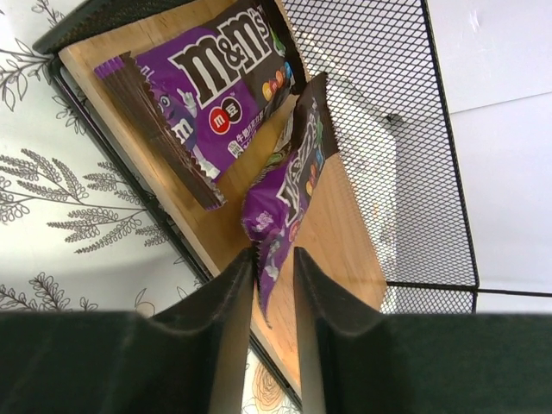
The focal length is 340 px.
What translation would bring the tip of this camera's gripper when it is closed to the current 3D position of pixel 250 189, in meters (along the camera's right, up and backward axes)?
(-0.010, 0.029, 0.000)

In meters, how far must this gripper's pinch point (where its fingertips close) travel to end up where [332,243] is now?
0.114

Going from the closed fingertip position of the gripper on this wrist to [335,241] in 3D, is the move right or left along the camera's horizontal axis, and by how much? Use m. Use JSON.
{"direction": "right", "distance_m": 0.047}

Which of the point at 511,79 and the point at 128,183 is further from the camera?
the point at 511,79

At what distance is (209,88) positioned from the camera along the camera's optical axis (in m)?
0.143

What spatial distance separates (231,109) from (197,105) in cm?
1.9

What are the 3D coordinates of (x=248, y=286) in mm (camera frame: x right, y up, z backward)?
(-11, -30, -132)

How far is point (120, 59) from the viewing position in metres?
0.110

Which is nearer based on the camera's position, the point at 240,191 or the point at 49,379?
the point at 49,379

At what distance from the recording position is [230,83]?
0.153 meters

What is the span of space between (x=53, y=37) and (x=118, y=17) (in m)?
0.021

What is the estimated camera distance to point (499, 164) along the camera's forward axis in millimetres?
402

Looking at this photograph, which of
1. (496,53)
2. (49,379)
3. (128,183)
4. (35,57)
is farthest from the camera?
(496,53)

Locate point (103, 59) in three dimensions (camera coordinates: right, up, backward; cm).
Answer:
(-6.3, 5.5, -12.2)

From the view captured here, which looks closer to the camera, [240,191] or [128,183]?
[128,183]

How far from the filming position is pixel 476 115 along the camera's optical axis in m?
0.427

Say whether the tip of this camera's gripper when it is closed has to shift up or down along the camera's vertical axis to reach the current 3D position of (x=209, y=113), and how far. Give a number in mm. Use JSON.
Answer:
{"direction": "up", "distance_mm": 60}

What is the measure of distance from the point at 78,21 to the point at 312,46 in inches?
9.14

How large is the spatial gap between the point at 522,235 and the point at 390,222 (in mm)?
145

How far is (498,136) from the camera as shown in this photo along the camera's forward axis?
0.407 m

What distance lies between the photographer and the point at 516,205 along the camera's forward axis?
387mm

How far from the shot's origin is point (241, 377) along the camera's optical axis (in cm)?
11.0

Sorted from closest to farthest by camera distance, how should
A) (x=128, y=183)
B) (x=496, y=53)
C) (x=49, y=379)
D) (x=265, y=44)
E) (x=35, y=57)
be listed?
(x=49, y=379) < (x=35, y=57) < (x=128, y=183) < (x=265, y=44) < (x=496, y=53)

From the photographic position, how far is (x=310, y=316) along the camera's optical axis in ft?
0.298

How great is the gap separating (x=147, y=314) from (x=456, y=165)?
222mm

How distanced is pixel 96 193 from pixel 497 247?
1.391ft

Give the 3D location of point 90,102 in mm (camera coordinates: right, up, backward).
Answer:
(-69, 40, -124)
